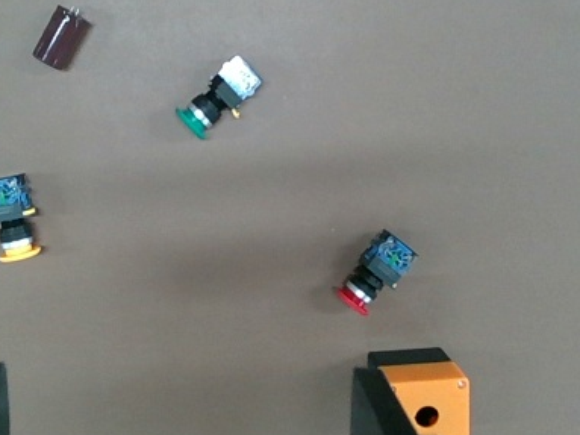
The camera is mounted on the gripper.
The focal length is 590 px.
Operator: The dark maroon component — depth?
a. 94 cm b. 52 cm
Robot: b
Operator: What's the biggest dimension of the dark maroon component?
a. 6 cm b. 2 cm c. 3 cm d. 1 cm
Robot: a
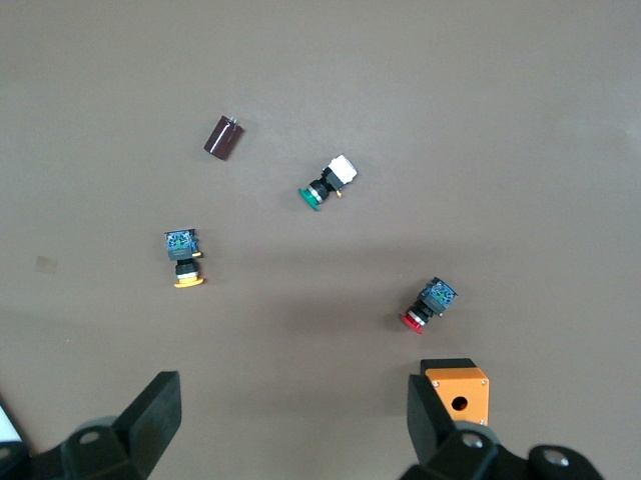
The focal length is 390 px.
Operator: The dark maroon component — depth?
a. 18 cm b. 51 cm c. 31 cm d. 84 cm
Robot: b
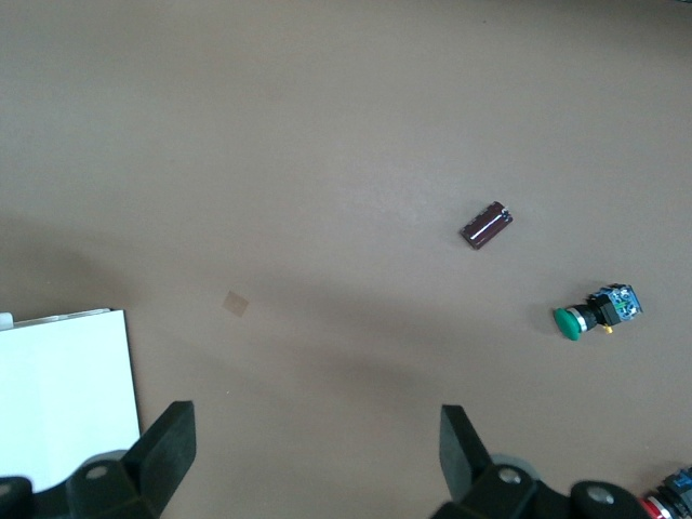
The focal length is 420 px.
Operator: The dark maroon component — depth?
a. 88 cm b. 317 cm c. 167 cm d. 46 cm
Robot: d
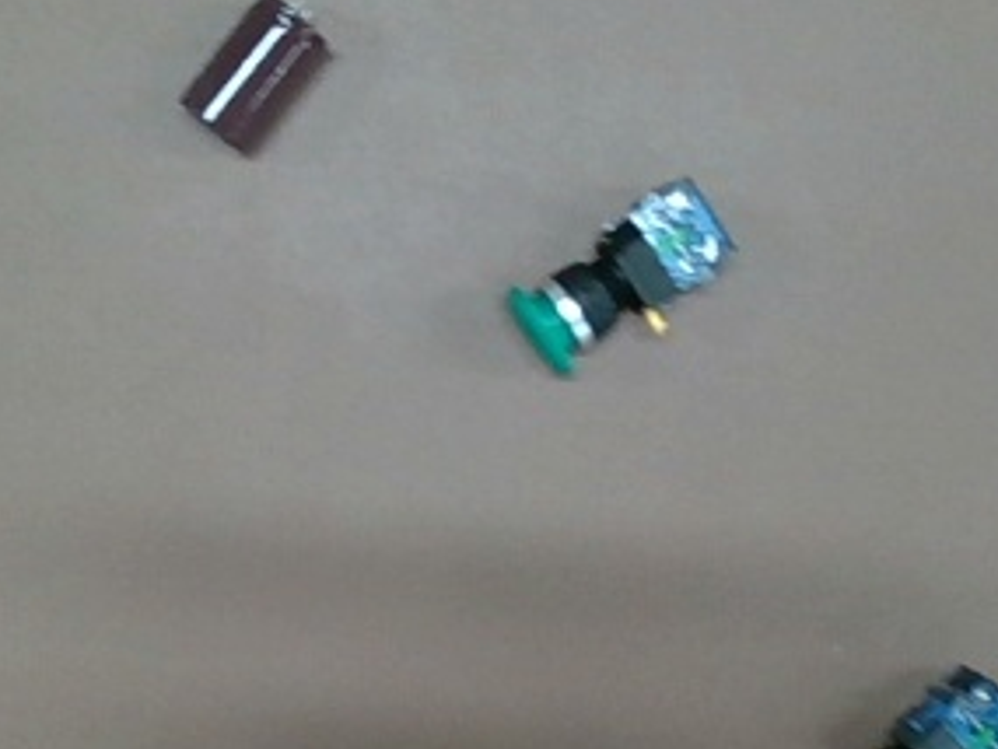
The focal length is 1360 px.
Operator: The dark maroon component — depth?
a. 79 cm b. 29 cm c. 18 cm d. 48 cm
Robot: d
